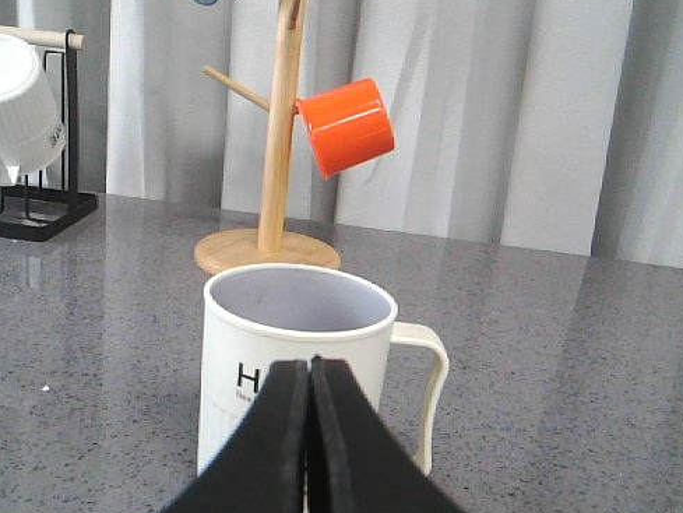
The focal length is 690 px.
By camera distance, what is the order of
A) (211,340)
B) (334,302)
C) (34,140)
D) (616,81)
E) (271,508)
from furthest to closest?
(616,81) → (34,140) → (334,302) → (211,340) → (271,508)

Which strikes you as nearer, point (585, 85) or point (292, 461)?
point (292, 461)

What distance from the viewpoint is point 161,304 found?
50.3cm

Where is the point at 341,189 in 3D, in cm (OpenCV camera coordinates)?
(0.0, -7.5, 76.3)

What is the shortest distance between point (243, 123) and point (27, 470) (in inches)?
20.04

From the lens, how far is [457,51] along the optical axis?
0.70m

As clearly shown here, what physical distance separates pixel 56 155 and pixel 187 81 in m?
0.19

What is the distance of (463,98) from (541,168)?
11.0 cm

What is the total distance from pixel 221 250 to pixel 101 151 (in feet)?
0.94

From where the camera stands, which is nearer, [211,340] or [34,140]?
[211,340]

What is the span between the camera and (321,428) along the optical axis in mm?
90

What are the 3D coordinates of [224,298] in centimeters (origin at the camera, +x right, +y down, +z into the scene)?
(-5.3, 1.9, 31.1)

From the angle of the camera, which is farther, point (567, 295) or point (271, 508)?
point (567, 295)

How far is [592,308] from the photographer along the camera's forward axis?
0.60 m

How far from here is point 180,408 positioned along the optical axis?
14.63 inches

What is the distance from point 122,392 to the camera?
1.249 ft

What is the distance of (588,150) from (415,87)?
18.6cm

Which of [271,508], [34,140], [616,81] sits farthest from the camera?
[616,81]

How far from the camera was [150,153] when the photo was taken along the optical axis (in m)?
0.76

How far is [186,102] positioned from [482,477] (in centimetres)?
56.0

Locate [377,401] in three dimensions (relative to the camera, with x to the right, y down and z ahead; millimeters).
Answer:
(15, 62, 296)

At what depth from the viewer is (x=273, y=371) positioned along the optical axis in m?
0.11

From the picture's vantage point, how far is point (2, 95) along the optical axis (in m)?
0.53
